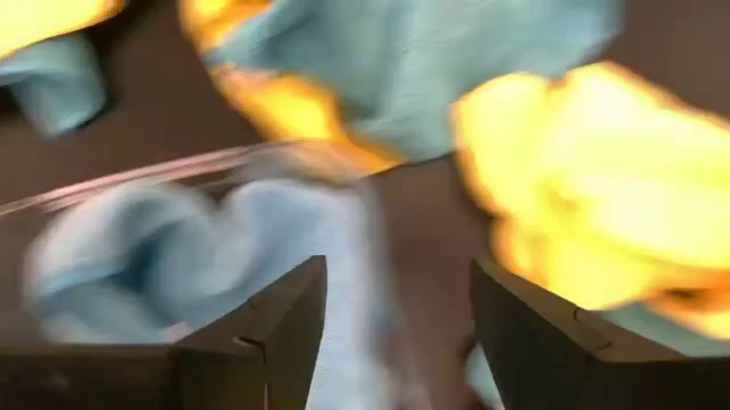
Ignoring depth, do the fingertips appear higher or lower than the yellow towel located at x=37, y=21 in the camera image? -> lower
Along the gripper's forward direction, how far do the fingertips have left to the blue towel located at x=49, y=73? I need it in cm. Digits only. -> 12.9
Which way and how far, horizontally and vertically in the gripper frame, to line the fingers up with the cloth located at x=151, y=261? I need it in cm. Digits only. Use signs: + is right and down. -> [-12.0, 3.5]
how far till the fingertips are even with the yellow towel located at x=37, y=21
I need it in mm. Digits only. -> 134
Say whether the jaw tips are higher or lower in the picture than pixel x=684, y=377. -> higher
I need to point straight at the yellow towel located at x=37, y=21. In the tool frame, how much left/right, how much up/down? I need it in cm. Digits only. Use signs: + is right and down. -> [-19.6, -8.2]
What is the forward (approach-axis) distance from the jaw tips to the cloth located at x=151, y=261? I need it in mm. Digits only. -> 68
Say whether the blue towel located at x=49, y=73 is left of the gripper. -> yes
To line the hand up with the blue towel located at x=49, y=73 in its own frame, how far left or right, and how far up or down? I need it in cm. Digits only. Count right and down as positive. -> [-19.4, -5.4]
